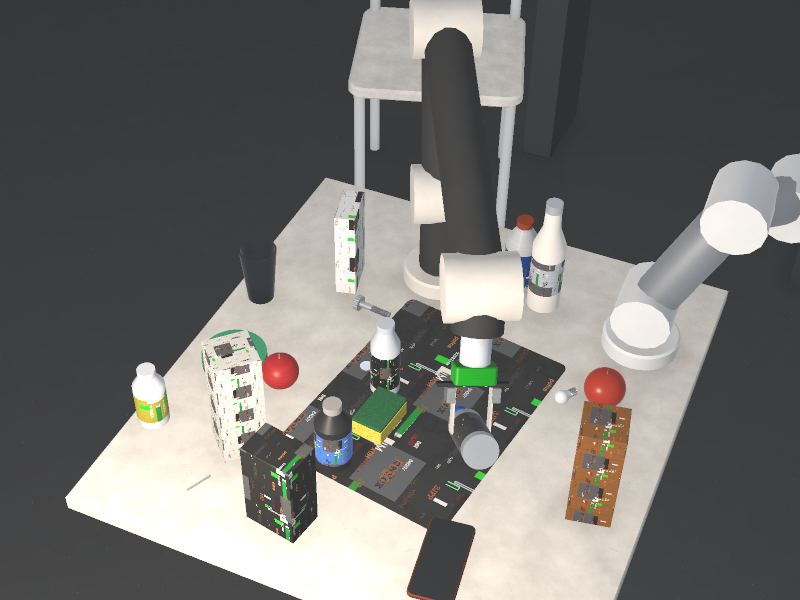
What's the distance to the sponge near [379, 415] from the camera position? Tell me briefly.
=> 2.04 m, roughly.
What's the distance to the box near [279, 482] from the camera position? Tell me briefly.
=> 1.81 m, roughly.
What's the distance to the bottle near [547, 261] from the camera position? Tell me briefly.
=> 2.20 m, roughly.
